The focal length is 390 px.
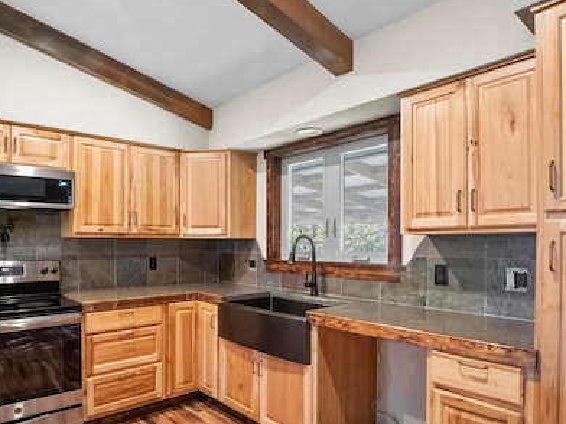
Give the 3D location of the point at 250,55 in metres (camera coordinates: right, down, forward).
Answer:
(-0.23, -1.04, 2.73)

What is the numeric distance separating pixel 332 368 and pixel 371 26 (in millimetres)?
1951

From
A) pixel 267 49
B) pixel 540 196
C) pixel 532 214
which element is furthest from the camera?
pixel 267 49

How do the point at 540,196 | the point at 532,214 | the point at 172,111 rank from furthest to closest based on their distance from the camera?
the point at 172,111 > the point at 532,214 > the point at 540,196

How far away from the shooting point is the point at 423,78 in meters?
2.15

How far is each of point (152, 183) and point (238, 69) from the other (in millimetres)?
1121

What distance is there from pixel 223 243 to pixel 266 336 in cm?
159

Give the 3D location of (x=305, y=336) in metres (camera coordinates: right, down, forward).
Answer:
(0.12, 0.72, 2.24)

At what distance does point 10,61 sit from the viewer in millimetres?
2512

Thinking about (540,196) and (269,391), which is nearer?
(540,196)

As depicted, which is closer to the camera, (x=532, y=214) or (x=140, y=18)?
(x=532, y=214)

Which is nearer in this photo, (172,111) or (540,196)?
(540,196)

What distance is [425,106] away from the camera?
218cm

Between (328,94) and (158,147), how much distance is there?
4.91 ft

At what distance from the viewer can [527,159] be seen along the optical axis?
6.08 ft

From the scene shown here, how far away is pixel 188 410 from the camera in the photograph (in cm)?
290

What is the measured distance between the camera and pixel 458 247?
2.32 metres

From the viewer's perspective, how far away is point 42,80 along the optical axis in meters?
2.64

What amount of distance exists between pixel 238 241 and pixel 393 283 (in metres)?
1.59

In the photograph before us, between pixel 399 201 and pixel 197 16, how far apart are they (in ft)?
5.49

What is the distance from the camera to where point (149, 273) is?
346 centimetres

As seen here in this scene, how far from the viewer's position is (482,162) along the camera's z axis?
1.97 m

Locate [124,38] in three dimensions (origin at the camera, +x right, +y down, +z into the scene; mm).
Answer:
(-1077, -1166, 2670)
